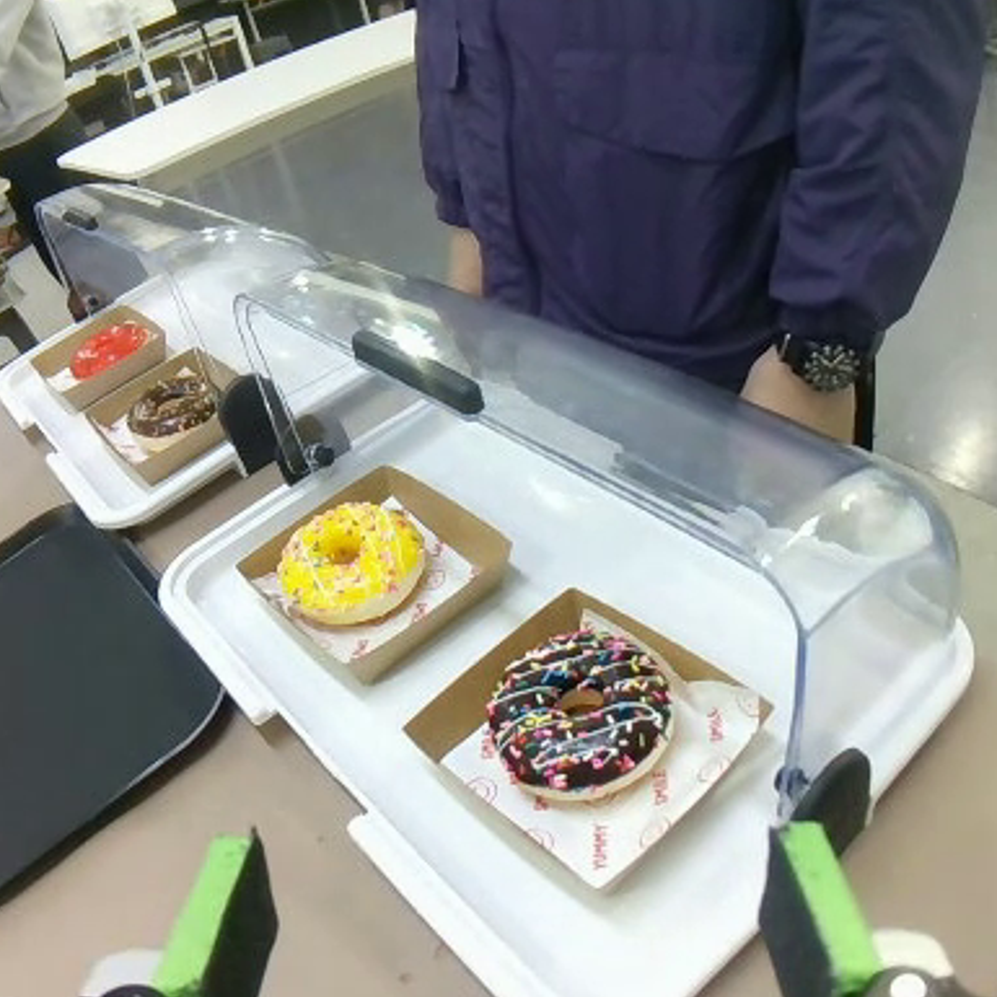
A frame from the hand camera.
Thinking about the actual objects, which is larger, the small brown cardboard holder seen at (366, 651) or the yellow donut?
the small brown cardboard holder
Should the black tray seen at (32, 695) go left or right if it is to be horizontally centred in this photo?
right
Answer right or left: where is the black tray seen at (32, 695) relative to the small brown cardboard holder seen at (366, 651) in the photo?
left
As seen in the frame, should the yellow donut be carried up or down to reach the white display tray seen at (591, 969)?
down
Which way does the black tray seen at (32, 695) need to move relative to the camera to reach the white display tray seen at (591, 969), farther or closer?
closer
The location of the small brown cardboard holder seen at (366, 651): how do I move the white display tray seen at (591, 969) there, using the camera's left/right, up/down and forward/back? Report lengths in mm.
112 mm left, 131 mm up, 139 mm forward
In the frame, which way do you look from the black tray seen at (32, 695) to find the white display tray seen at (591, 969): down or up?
down
